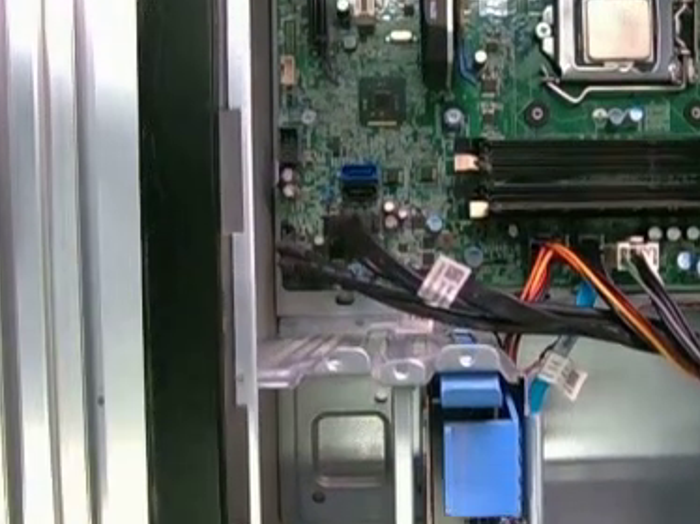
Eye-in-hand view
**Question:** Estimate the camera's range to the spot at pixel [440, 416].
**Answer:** 20.5 centimeters.

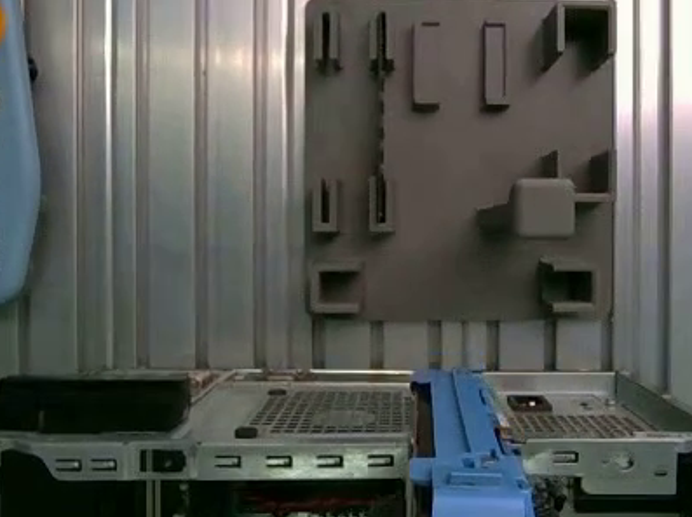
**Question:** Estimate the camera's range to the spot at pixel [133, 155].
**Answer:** 47.9 centimeters.

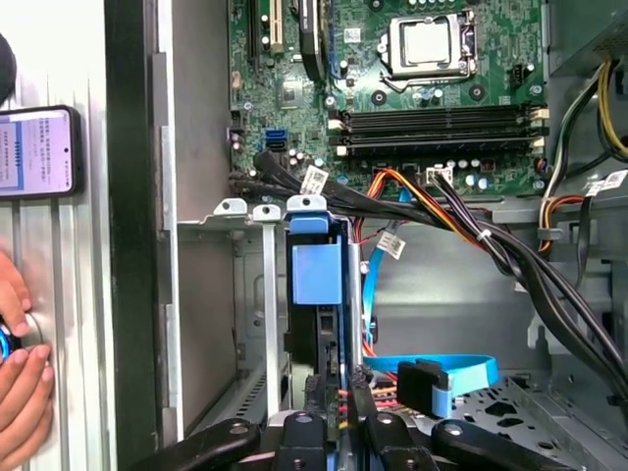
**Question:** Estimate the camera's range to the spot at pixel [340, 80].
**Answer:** 30.6 centimeters.

